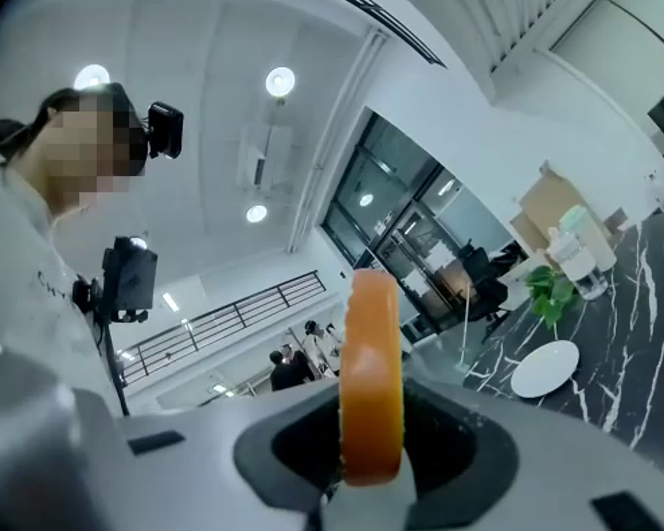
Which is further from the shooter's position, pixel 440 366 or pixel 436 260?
pixel 436 260

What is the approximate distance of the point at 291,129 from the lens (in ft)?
13.21

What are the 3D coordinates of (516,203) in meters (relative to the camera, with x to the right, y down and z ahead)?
(2.509, -0.926, 2.055)

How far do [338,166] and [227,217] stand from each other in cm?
339.2

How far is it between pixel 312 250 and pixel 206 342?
379.6 cm

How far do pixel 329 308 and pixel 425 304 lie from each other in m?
2.67

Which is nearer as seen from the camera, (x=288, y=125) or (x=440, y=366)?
(x=440, y=366)

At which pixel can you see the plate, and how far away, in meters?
(545,369), 0.243 meters

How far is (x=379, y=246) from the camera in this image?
4.67 metres

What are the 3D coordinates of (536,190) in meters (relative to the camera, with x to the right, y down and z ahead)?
(2.603, -1.064, 1.753)

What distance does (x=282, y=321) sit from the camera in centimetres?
508.2

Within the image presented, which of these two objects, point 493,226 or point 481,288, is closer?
point 481,288

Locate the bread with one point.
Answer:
(372, 355)

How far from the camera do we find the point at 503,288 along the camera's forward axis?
1747 millimetres

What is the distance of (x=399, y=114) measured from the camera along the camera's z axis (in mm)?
3094

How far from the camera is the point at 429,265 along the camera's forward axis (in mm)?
3813

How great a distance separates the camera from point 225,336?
454.4cm

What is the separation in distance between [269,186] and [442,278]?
4545mm

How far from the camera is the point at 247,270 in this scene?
19.301 feet
